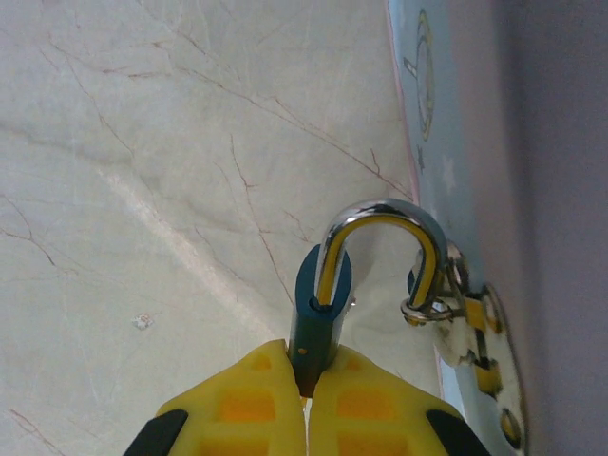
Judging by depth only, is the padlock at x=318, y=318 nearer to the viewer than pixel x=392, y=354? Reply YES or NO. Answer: YES
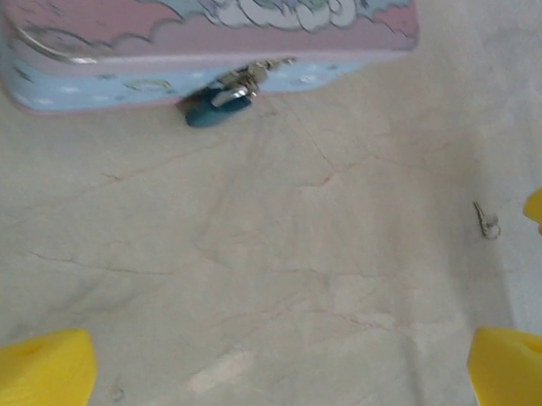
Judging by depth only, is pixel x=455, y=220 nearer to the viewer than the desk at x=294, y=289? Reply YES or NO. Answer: NO
